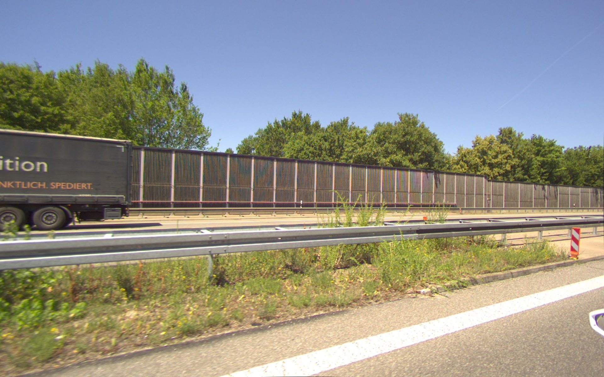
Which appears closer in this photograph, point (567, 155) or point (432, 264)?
point (432, 264)

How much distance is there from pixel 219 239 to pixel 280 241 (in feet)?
3.23

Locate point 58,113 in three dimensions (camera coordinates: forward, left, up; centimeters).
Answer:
(2060, 1638, 493)

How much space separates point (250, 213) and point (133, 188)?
10.9 meters

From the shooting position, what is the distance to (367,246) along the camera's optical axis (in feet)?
22.3

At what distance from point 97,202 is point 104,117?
10.7 meters

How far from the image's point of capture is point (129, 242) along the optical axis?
3.98m

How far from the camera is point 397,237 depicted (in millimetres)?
6180

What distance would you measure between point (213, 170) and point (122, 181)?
31.7 ft

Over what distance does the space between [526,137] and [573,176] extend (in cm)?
1322

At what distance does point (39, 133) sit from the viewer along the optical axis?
1959 cm

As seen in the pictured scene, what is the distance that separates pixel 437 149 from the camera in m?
37.6

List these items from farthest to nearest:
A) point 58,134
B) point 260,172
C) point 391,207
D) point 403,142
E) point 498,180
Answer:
1. point 498,180
2. point 403,142
3. point 391,207
4. point 260,172
5. point 58,134

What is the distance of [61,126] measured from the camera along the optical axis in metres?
19.7

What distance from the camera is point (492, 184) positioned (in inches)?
1715

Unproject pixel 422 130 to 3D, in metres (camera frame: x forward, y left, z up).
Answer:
(37.43, -14.21, 7.00)

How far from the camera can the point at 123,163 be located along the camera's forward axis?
47.3 feet

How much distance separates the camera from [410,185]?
3434cm

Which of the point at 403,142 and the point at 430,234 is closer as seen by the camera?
the point at 430,234

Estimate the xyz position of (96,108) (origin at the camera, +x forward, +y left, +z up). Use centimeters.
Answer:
(2128, 1431, 542)

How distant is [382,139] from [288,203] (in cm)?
1824

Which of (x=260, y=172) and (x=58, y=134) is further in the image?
(x=260, y=172)

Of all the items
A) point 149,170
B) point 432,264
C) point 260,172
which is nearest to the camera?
point 432,264
